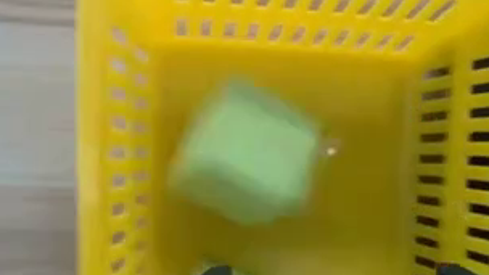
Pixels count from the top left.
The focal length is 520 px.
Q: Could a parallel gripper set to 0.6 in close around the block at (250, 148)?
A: no
